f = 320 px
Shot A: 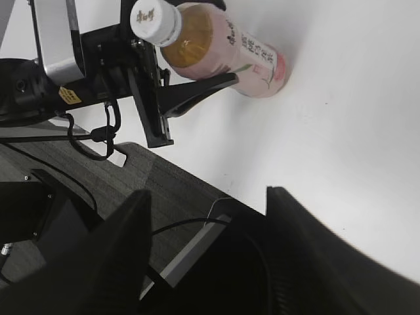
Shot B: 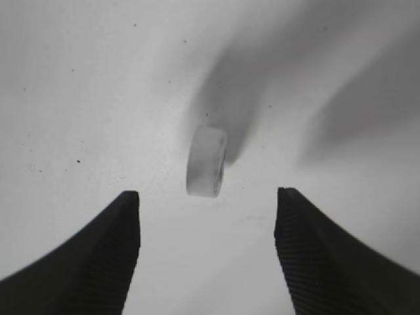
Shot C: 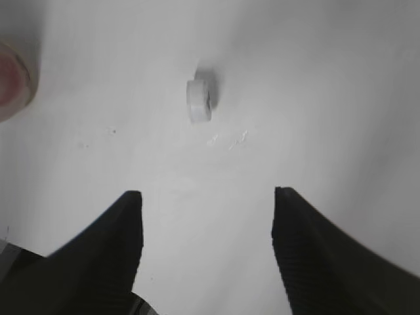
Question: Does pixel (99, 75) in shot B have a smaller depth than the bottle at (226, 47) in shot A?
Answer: Yes

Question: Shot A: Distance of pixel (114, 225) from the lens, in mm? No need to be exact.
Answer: Approx. 90 millimeters

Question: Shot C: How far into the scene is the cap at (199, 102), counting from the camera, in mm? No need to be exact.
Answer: Approx. 207 millimeters

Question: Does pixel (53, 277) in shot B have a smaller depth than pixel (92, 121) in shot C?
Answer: Yes

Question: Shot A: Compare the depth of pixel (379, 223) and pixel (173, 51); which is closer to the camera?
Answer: Pixel (173, 51)

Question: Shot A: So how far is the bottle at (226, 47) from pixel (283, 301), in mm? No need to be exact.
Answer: Approx. 231 millimeters

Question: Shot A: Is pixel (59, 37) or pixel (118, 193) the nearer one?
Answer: Pixel (59, 37)

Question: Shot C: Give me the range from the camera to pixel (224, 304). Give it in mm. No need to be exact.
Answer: Approx. 301 millimeters

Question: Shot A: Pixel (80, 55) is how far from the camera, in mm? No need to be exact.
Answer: Approx. 255 millimeters

